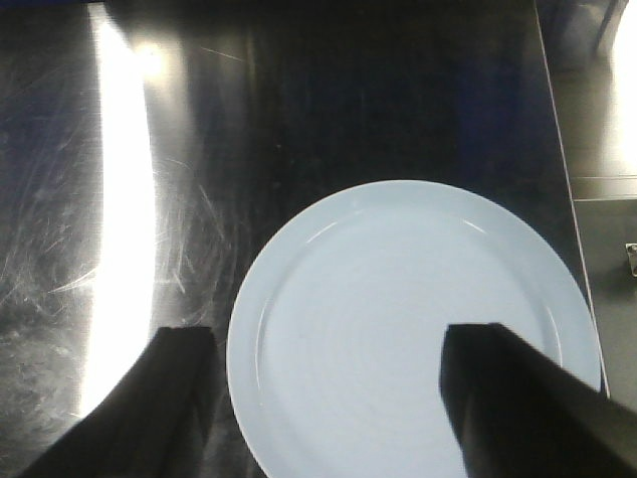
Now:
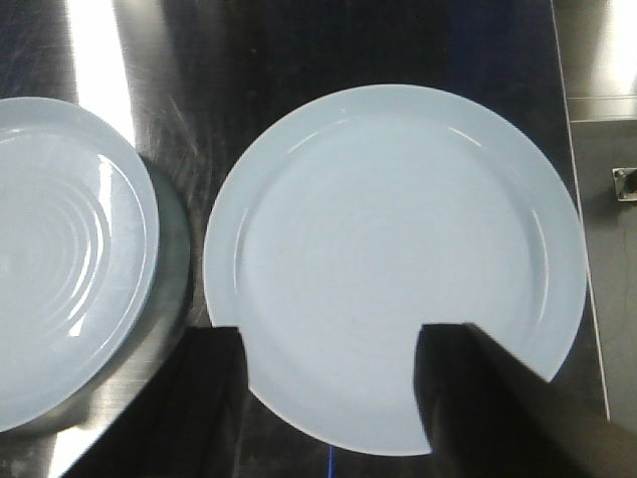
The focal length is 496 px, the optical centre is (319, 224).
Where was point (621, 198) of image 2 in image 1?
[636, 273]
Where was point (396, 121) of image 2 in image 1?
[410, 213]
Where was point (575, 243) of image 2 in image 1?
[586, 335]
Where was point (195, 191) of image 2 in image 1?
[221, 276]
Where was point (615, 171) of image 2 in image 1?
[628, 246]
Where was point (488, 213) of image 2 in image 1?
[501, 303]
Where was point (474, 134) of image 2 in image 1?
[484, 227]
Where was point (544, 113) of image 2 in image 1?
[550, 207]
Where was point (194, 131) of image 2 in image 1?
[222, 219]
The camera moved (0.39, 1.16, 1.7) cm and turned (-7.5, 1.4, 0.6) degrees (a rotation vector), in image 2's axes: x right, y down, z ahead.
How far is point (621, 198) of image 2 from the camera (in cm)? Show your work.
Match in image 1: (636, 273)
Lens distortion: small
Corrected for the turn = (636, 273) rotated by (7.5, -1.4, -0.6) degrees = (618, 204)
Disparity in y = 204 − 198 = 6 px, too small to triangulate
Depth ≈ 93.2 cm
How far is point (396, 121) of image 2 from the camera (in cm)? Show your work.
Match in image 1: (410, 213)
Lens distortion: small
Corrected for the turn = (410, 213) rotated by (7.5, -1.4, -0.6) degrees = (398, 147)
Disparity in y = 147 − 121 = 26 px
Pixels from centre = 147 − 224 = -77 px
Depth = (focal length × move down − pixels from centre × move ahead) ÷ disparity = (496 × 1.16 − (-77) × 1.7) ÷ 26 = (575.36 − (-130.9)) ÷ 26 = 706.26 ÷ 26 = 27.2 cm
